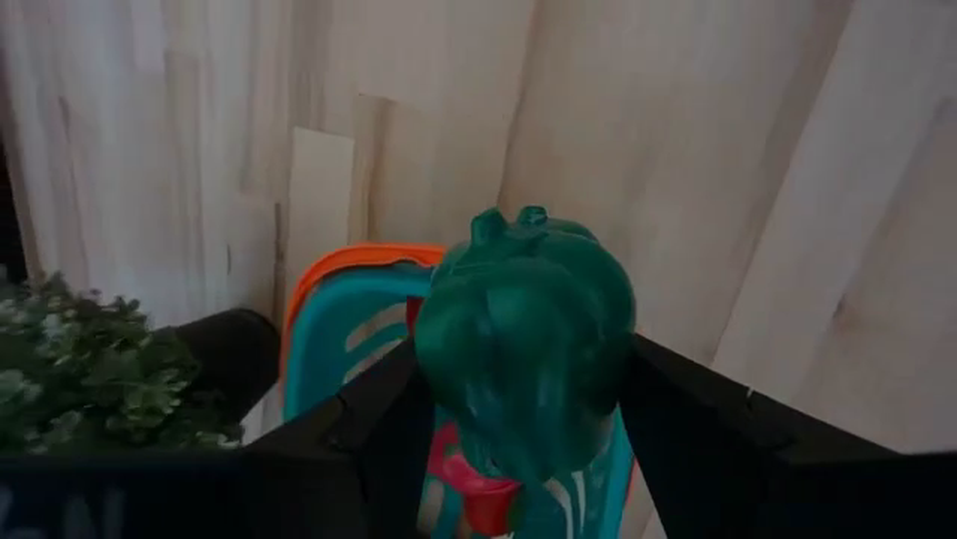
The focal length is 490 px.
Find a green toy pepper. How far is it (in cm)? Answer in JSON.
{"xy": [527, 316], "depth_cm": 8.4}
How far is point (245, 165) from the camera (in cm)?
31.5
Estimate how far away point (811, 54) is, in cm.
21.8
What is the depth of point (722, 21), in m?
0.22
